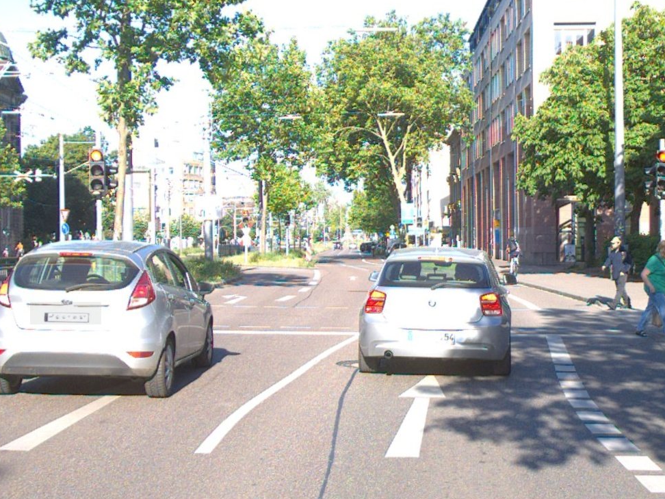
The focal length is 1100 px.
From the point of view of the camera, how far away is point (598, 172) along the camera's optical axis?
141 ft

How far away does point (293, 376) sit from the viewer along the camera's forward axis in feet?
41.3

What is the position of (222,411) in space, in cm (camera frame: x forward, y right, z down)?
(1029, -101, 142)

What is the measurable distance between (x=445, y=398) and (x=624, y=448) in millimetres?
2885

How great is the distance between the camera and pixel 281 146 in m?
72.0

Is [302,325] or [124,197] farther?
[124,197]

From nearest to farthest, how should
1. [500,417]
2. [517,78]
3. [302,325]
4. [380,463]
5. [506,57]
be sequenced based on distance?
[380,463] → [500,417] → [302,325] → [517,78] → [506,57]

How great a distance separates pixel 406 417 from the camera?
9.79 m

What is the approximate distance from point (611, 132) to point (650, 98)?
199 centimetres

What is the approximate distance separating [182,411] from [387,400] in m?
2.12

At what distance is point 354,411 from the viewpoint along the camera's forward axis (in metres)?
10.3

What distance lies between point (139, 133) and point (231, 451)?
68.3 feet

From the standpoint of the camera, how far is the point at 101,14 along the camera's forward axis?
26.3 meters

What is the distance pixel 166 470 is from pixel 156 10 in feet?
67.6

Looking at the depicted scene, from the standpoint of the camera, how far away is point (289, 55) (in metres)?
71.0

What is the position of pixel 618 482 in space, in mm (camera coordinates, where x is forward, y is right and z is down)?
(7180, 1892, 1476)

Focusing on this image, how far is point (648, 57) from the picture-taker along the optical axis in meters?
42.4

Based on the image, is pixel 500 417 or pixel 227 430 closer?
pixel 227 430

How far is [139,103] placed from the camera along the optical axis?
28.5 m

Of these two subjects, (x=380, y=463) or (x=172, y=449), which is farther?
(x=172, y=449)

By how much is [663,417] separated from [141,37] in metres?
20.8

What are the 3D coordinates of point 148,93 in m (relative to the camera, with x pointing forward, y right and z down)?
(26.24, -4.27, -3.46)

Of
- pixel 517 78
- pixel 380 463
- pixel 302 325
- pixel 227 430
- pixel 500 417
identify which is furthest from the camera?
pixel 517 78
